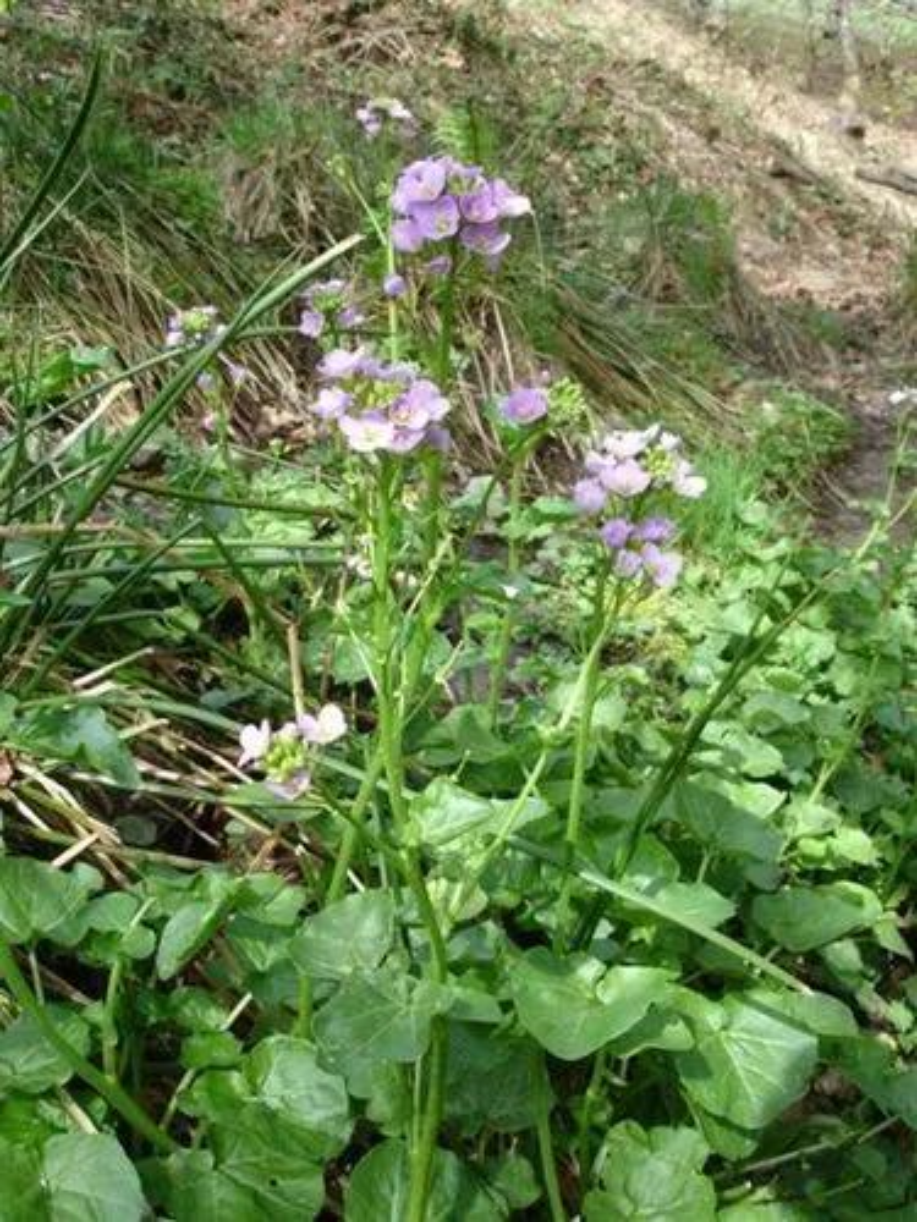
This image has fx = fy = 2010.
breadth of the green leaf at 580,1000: 4.8 cm
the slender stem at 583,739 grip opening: 0.3 cm
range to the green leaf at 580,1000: 68.1 cm
